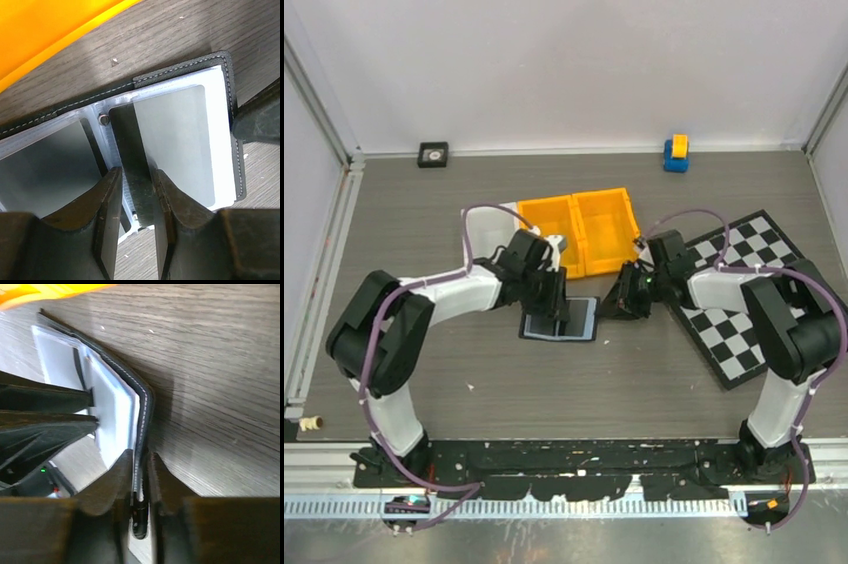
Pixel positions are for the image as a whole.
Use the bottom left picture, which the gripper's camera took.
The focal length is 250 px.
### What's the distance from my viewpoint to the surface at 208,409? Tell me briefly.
Looks like 11.8 centimeters.

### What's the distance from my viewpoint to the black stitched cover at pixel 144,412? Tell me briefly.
Looks like 13.7 centimeters.

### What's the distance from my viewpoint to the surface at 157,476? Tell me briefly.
Looks like 9.8 centimeters.

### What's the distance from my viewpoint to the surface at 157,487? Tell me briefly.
Looks like 8.9 centimeters.

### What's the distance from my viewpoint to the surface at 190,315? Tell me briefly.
Looks like 10.2 centimeters.

